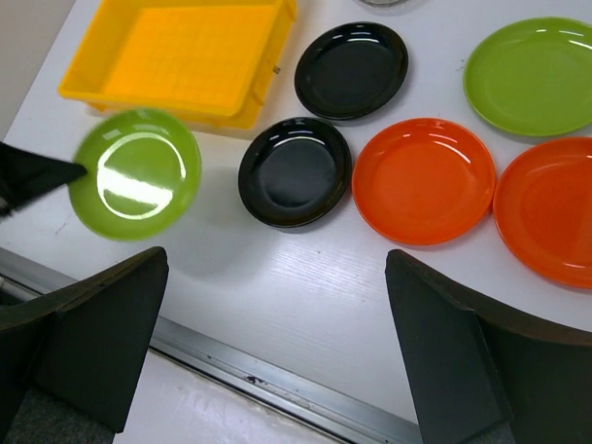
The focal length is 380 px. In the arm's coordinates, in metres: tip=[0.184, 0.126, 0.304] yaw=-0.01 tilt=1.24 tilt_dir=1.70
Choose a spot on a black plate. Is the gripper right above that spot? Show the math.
Black plate: pixel (351, 71)
Where the gripper would land: (385, 313)
Gap right in the picture ≈ -0.019 m
Gap up in the picture ≈ 0.313 m
Picture right, in the arm's axes = (cos(yaw), sin(yaw)) = (cos(-0.01), sin(-0.01)) = (1.000, -0.010)
Picture up, in the arm's axes = (-sin(yaw), cos(yaw)) = (0.010, 1.000)
Move = gap right × picture right + gap up × picture up = -0.019 × (1.000, -0.010) + 0.313 × (0.010, 1.000) = (-0.016, 0.313) m
New position = tip + move = (0.184, 0.126) + (-0.016, 0.313) = (0.168, 0.439) m
Distance to move = √((-0.016)² + 0.313²) = 0.313 m
Lined up (within 0.02 m)? 0.313 ≥ 0.02, so no
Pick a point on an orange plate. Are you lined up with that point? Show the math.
Orange plate: pixel (424, 175)
Where the gripper would land: (385, 313)
Gap right in the picture ≈ 0.055 m
Gap up in the picture ≈ 0.151 m
Picture right, in the arm's axes = (cos(yaw), sin(yaw)) = (cos(-0.01), sin(-0.01)) = (1.000, -0.010)
Picture up, in the arm's axes = (-sin(yaw), cos(yaw)) = (0.010, 1.000)
Move = gap right × picture right + gap up × picture up = 0.055 × (1.000, -0.010) + 0.151 × (0.010, 1.000) = (0.057, 0.150) m
New position = tip + move = (0.184, 0.126) + (0.057, 0.150) = (0.241, 0.276) m
Distance to move = √(0.057² + 0.150²) = 0.160 m
Lined up (within 0.02 m)? 0.160 ≥ 0.02, so no
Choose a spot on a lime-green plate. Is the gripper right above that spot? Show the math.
Lime-green plate: pixel (528, 74)
Where the gripper would land: (385, 313)
Gap right in the picture ≈ 0.180 m
Gap up in the picture ≈ 0.258 m
Picture right, in the arm's axes = (cos(yaw), sin(yaw)) = (cos(-0.01), sin(-0.01)) = (1.000, -0.010)
Picture up, in the arm's axes = (-sin(yaw), cos(yaw)) = (0.010, 1.000)
Move = gap right × picture right + gap up × picture up = 0.180 × (1.000, -0.010) + 0.258 × (0.010, 1.000) = (0.183, 0.256) m
New position = tip + move = (0.184, 0.126) + (0.183, 0.256) = (0.367, 0.382) m
Distance to move = √(0.183² + 0.256²) = 0.315 m
Lined up (within 0.02 m)? 0.315 ≥ 0.02, so no
